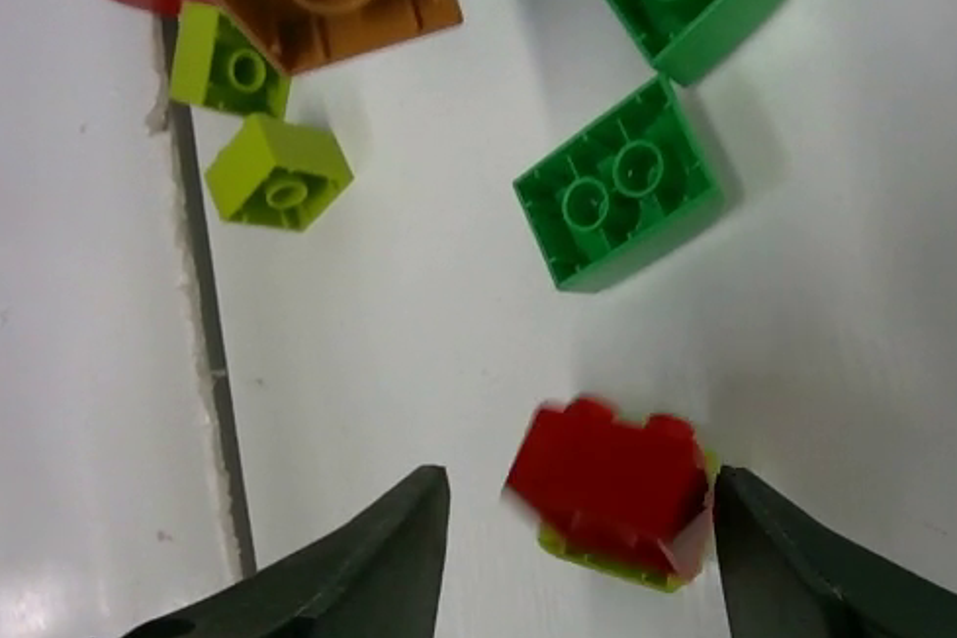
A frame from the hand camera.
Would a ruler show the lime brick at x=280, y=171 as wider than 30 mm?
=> yes
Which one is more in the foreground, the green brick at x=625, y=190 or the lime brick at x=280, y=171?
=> the green brick
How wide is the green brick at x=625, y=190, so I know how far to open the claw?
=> 45 mm
